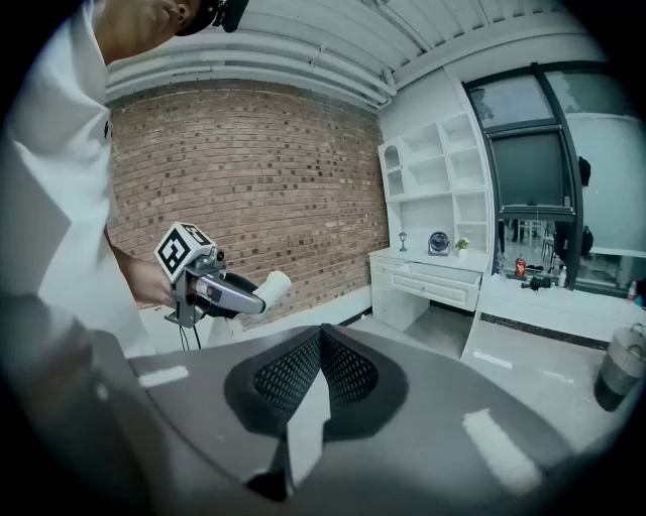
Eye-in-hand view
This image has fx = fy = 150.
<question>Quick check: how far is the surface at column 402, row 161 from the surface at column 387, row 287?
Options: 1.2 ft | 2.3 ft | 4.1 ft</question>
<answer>4.1 ft</answer>
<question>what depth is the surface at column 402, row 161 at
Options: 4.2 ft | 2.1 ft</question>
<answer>4.2 ft</answer>
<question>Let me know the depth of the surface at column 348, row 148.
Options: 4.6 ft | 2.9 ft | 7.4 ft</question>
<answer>4.6 ft</answer>
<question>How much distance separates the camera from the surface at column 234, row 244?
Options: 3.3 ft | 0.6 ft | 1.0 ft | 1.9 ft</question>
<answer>3.3 ft</answer>
